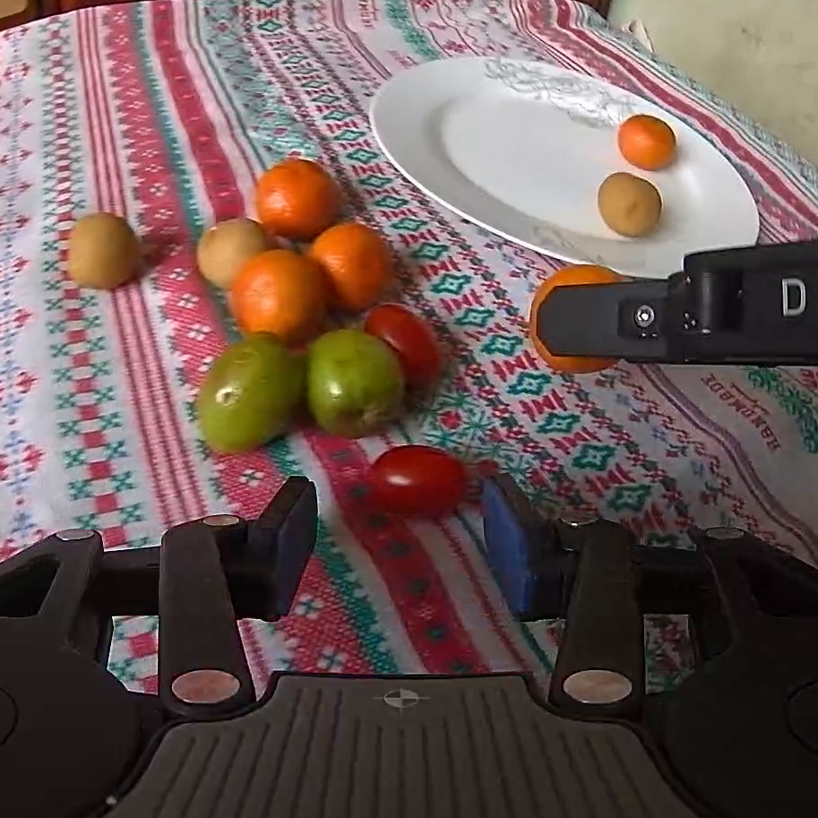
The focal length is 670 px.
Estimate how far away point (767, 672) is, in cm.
5.5
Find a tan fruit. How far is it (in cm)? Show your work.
Location: (235, 240)
Edge pixels: (202, 274), (256, 222)
Apparent size = sqrt((256 - 202)^2 + (274 - 222)^2) = 75 px
Physical size: about 2.6 cm
Distance from the camera = focal length * physical size / apparent size = 670 * 2.6 / 75 = 23.2 cm
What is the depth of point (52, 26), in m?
0.334
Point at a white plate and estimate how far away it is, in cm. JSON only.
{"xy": [509, 142], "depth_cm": 33.1}
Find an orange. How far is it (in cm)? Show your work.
Location: (355, 256)
Edge pixels: (327, 277), (388, 250)
Apparent size = sqrt((388 - 327)^2 + (277 - 250)^2) = 67 px
Physical size: about 2.3 cm
Distance from the camera = focal length * physical size / apparent size = 670 * 2.3 / 67 = 23.0 cm
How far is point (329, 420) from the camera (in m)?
0.187
